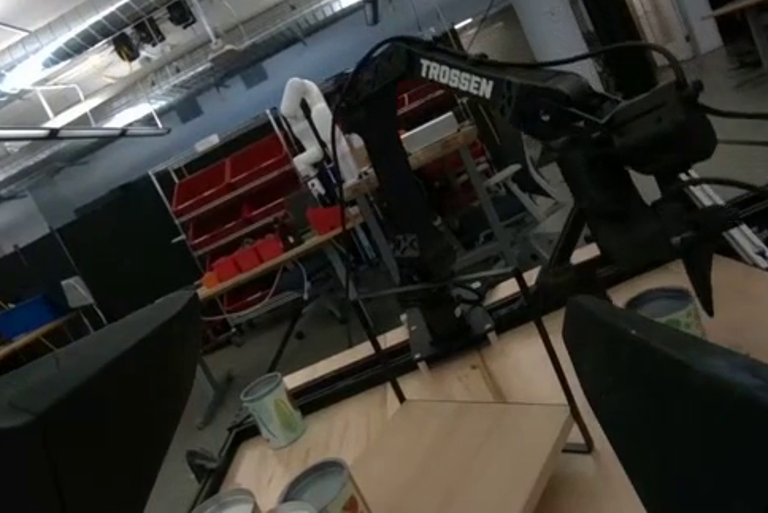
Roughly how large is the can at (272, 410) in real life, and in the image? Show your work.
True size ≈ 10.3 cm
Endpoints: (257, 379), (289, 444)
Size in the image = √((289 − 257)² + (444 − 379)²) = 72 px
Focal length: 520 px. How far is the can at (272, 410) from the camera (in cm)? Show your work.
Distance = focal length × true size ÷ size in the image = 520 × 10.3 ÷ 72 = 74.4 cm
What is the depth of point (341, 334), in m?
3.427
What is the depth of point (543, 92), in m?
0.503
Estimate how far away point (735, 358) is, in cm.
7.7
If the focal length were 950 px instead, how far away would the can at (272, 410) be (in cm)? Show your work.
Distance = focal length × true size ÷ size in the image = 950 × 10.3 ÷ 72 = 135.9 cm
